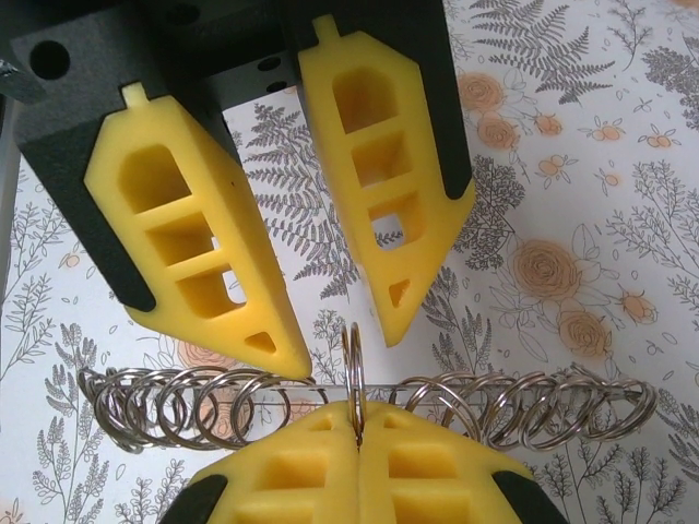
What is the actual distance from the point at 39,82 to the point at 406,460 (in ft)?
0.28

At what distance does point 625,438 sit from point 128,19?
0.26m

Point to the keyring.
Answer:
(481, 411)

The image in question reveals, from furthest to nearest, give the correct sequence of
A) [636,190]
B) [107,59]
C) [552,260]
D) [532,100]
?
[532,100]
[636,190]
[552,260]
[107,59]

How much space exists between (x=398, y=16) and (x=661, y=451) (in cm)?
24.4

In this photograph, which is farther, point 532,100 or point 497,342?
point 532,100

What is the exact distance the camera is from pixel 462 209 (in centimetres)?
8.7

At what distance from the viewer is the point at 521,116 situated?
0.31m

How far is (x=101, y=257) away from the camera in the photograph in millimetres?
78

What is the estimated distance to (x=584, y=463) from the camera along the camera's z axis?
20.8 cm

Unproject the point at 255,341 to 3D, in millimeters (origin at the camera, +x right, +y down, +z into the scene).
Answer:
(-21, 17, 91)

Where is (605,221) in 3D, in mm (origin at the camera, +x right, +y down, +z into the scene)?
(161, -26, 270)

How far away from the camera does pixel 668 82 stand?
1.073 feet

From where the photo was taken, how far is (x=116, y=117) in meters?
0.07

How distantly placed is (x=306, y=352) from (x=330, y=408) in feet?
0.06

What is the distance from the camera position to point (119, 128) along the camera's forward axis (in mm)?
72

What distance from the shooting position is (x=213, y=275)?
0.10 metres

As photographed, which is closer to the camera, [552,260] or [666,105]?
[552,260]
